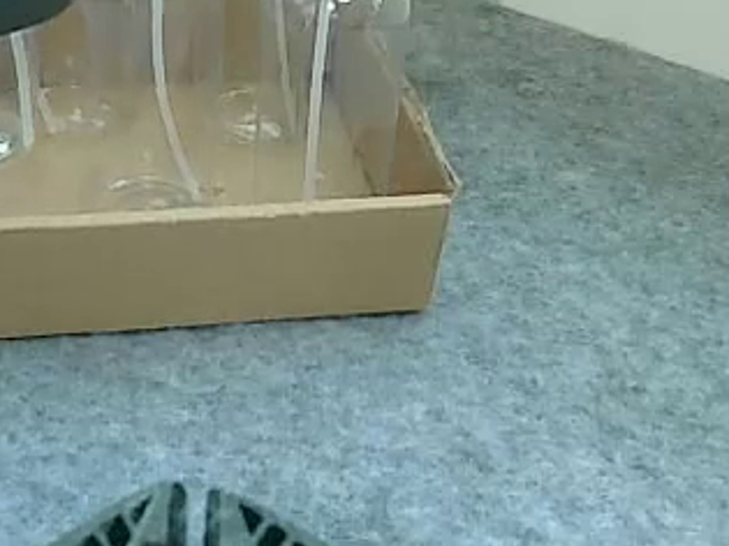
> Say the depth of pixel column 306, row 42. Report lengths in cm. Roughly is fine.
29 centimetres
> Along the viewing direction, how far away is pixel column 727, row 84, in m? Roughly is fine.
0.45 metres
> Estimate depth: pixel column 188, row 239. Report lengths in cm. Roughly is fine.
27 centimetres
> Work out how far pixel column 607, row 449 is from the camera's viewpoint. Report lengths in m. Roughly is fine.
0.28 metres
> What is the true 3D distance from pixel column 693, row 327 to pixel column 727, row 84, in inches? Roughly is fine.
7 inches
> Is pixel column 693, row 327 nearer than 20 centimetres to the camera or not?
no
